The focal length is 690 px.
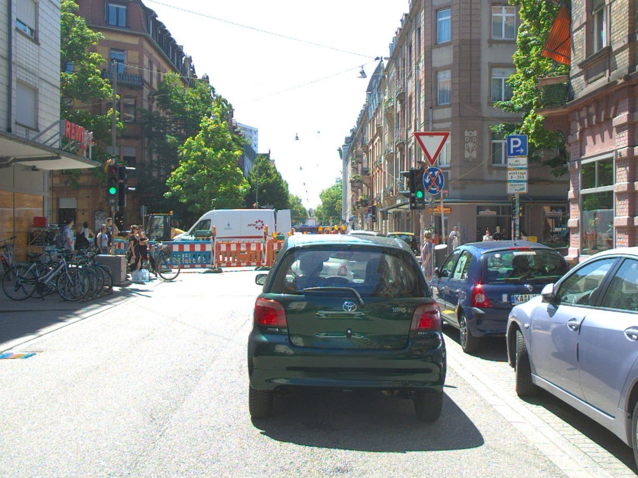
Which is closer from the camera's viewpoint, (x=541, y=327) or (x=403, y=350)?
(x=403, y=350)

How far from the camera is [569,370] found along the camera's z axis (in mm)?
5571

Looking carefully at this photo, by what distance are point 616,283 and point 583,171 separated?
43.3 ft

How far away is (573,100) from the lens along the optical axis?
17.3 metres

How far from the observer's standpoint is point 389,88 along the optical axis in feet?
204

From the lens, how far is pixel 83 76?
4689 cm

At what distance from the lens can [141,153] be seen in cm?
5224

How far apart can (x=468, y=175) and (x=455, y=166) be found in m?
0.93

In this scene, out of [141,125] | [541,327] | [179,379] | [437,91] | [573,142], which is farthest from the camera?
[141,125]

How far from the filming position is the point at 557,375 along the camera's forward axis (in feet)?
19.6

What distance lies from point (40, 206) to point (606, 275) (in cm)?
2232

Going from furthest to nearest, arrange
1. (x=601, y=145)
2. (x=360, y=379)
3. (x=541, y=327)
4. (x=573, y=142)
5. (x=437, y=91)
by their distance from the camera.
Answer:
1. (x=437, y=91)
2. (x=573, y=142)
3. (x=601, y=145)
4. (x=541, y=327)
5. (x=360, y=379)

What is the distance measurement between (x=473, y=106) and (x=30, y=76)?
25689 mm

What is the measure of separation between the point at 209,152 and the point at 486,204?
59.7 feet

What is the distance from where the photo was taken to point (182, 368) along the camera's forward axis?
7.81 metres

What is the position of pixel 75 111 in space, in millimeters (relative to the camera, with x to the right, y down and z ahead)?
(-18391, -9166, 51937)

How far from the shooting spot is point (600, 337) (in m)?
4.88

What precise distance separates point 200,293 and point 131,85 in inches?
1496

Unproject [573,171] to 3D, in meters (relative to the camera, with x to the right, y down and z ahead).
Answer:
(6.55, -1.66, 17.56)

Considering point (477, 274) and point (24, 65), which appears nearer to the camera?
point (477, 274)

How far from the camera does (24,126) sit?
21686mm

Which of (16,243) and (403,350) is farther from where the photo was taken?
(16,243)

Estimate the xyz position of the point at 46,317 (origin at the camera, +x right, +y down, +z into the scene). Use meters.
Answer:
(-5.01, 1.38, 12.70)
